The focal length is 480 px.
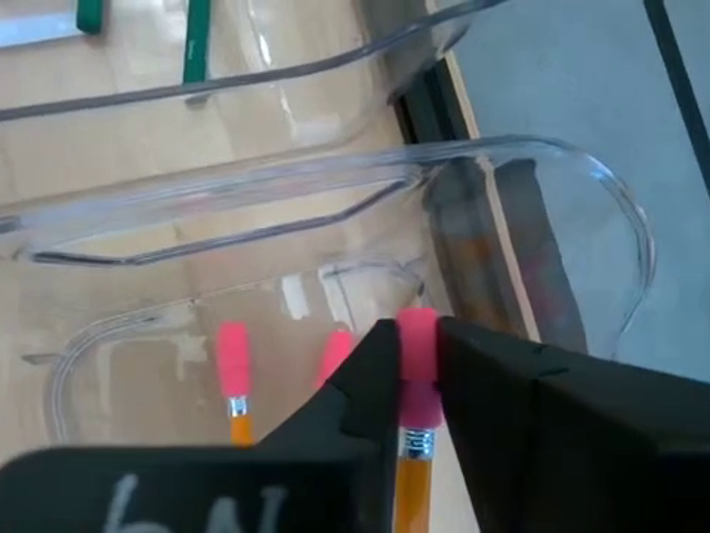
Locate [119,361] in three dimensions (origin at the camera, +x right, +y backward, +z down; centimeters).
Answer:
(-8.2, -16.9, 3.3)

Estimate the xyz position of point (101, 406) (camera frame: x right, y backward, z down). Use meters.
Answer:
(-0.087, -0.166, 0.048)

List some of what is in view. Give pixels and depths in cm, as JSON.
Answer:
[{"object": "orange pencil", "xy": [413, 446], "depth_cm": 9.6}]

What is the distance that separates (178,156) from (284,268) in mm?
58

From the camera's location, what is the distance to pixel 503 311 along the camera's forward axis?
20.0 cm

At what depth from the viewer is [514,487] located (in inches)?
2.56

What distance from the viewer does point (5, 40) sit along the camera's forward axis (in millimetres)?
171

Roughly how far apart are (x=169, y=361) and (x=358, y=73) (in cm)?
13.6

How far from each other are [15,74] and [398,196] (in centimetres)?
14.6

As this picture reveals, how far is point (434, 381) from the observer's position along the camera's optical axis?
9.6 cm

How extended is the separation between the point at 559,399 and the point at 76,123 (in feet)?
0.60

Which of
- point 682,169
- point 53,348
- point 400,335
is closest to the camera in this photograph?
point 400,335

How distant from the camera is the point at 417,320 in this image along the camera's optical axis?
0.10 m

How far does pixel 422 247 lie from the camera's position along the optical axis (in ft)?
0.65

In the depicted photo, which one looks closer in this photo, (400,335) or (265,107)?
(400,335)

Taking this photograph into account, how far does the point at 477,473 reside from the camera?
8.0 centimetres

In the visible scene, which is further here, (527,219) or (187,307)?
(527,219)

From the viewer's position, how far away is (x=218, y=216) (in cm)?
18.2
